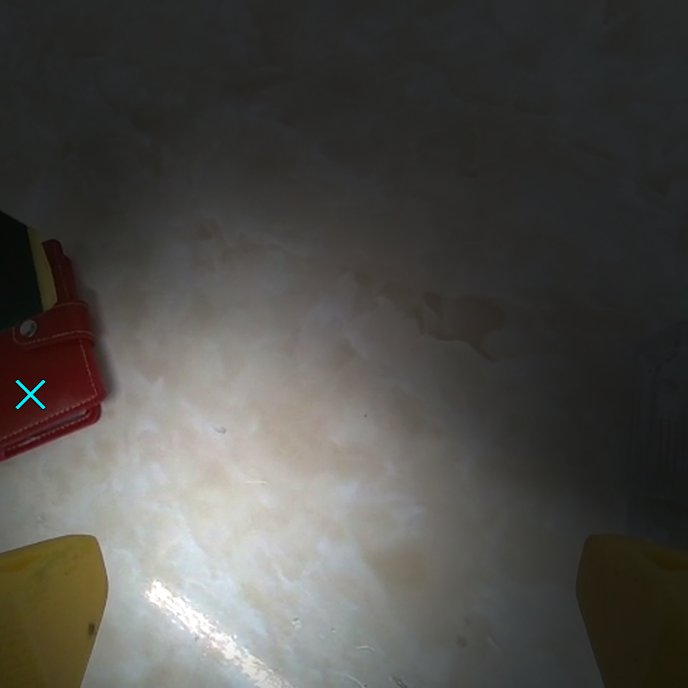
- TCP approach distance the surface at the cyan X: 185 millimetres
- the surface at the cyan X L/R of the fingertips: left
